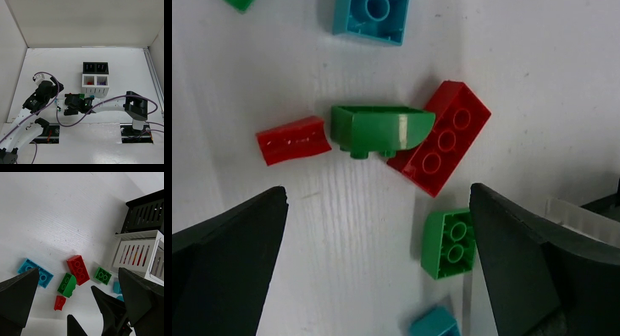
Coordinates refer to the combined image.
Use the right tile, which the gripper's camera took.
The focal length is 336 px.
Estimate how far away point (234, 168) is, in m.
0.167
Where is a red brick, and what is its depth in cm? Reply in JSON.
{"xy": [442, 146], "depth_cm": 20.1}
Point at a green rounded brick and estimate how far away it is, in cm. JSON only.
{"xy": [379, 129], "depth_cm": 16.5}
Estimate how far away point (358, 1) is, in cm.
15.8
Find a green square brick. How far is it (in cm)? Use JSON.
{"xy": [452, 244], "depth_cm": 22.1}
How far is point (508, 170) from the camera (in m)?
0.260
